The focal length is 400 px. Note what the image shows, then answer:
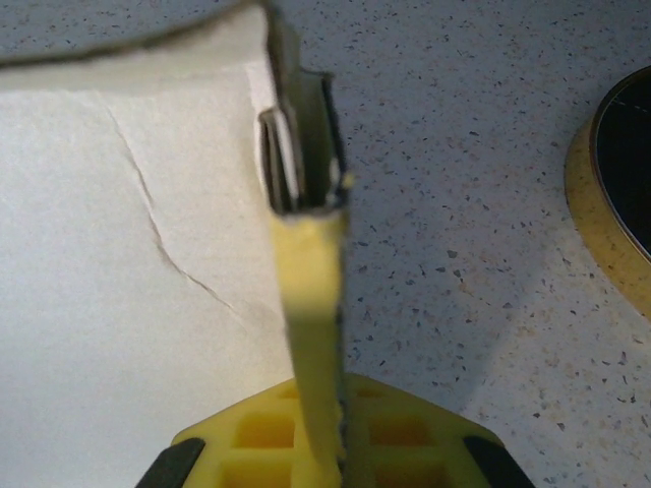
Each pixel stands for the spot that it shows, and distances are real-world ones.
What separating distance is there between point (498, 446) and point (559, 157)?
17.3cm

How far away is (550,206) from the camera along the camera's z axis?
0.18 metres

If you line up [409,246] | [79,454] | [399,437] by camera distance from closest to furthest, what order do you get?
[399,437], [79,454], [409,246]

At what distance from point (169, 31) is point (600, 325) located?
26.1 centimetres

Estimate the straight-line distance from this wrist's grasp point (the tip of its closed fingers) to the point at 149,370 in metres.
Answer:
0.07

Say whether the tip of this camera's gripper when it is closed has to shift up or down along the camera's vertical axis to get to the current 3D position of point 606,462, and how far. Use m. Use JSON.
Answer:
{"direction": "down", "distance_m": 0.037}

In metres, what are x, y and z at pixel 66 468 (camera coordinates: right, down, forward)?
(-0.079, 0.067, 0.120)

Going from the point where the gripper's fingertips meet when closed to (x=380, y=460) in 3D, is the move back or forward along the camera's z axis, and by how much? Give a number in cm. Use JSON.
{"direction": "back", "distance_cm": 3.5}

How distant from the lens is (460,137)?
0.644 feet

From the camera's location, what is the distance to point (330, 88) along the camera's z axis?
0.675 ft

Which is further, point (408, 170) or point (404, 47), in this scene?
point (404, 47)

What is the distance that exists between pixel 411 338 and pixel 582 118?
15.0 centimetres

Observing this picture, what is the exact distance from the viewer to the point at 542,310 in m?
0.16

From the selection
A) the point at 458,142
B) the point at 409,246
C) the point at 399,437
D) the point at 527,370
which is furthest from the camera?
the point at 458,142

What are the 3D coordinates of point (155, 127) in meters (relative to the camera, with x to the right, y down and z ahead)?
(-0.054, -0.038, 0.123)

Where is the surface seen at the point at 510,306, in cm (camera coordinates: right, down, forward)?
(7.3, 2.3, 15.7)

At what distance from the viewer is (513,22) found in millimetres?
237

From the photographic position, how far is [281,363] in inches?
4.98

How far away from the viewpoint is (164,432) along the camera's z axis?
12.3 centimetres

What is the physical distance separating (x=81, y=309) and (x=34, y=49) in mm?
190

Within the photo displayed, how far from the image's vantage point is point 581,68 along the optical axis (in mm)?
219

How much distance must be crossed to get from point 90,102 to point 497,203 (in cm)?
16.3

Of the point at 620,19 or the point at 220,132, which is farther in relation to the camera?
the point at 620,19

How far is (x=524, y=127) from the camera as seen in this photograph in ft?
0.66

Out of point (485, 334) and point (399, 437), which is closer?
point (399, 437)

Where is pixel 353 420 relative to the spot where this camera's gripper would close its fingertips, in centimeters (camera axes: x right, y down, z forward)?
(0.3, -0.5, -2.4)

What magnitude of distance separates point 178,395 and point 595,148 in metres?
0.19
